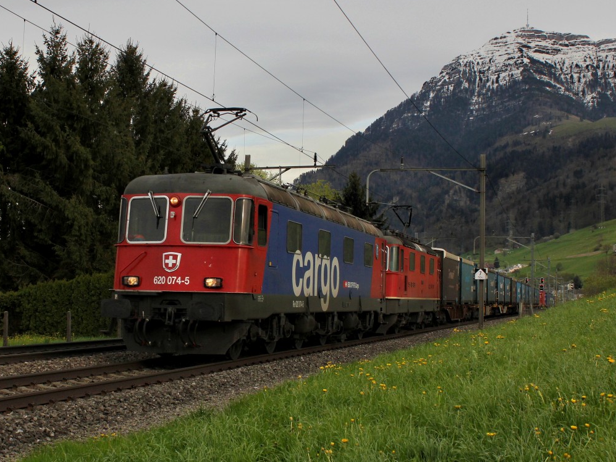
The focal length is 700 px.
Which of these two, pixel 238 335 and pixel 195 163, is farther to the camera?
pixel 195 163

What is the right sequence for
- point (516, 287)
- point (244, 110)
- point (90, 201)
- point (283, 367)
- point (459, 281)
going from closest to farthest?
point (283, 367) < point (244, 110) < point (90, 201) < point (459, 281) < point (516, 287)

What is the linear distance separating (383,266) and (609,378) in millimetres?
15535

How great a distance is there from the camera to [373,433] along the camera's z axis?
5.42 metres

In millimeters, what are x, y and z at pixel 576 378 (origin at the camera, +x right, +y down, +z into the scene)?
(2502, 1374, 6601)

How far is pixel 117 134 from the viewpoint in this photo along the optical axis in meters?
30.3

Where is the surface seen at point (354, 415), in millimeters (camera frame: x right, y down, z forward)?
(415, 1637, 6197)

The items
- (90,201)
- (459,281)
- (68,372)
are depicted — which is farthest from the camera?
(459,281)

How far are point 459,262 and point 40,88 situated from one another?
69.9 ft

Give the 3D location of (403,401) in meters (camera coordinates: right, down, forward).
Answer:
(0.90, 1.61, 6.65)

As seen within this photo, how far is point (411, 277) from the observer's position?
2518cm

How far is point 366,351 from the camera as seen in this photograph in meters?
17.2

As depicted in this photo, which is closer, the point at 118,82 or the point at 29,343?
the point at 29,343

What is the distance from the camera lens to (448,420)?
5.62 meters

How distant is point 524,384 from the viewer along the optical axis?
21.6ft

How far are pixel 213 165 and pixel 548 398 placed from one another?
1021 cm

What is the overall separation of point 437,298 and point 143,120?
17.6m

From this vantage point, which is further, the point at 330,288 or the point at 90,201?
the point at 90,201

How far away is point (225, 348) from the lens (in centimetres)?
1288

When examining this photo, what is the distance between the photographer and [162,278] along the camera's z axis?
41.7ft

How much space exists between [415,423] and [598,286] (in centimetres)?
7465

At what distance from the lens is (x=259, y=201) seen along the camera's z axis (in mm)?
13305

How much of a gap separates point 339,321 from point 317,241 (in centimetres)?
350
